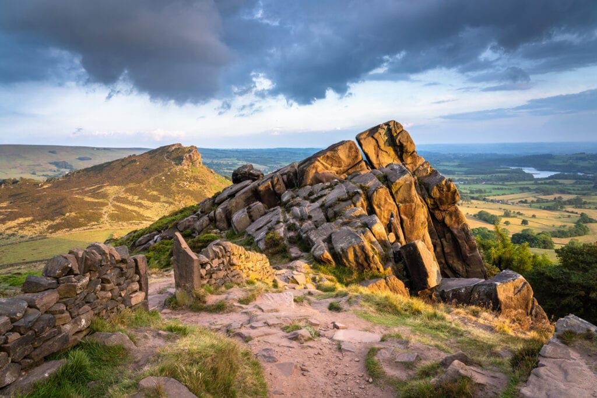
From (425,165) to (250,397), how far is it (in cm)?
3426

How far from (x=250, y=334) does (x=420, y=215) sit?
910 inches

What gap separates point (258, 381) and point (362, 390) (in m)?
2.76

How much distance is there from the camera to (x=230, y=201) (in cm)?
3703

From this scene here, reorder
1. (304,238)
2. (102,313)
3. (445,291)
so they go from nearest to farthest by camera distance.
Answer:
(102,313) → (445,291) → (304,238)

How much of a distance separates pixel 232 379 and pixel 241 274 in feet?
34.7

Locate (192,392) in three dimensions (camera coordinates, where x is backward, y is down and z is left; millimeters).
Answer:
(-6484, 3966, 2180)

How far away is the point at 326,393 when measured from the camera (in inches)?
320

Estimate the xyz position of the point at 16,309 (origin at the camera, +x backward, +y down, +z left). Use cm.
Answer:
(-650, 227, 580)

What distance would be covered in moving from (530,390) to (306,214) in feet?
72.9

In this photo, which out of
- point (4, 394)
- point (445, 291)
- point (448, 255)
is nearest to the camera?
point (4, 394)

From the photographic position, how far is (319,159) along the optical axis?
3638 centimetres

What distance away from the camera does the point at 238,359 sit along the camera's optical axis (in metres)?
8.33

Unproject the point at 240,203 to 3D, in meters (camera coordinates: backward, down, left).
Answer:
(-36.19, 0.47, 6.63)

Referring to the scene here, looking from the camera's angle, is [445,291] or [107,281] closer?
[107,281]

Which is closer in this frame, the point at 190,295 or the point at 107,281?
the point at 107,281

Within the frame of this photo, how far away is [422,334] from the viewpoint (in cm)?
1222

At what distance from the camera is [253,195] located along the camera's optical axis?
1447 inches

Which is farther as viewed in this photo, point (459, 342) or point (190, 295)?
point (190, 295)

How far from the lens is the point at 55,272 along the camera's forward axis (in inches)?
306

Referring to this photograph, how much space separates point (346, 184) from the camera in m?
31.0

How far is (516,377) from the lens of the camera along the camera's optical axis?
7.67 meters

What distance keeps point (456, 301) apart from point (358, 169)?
66.7 feet
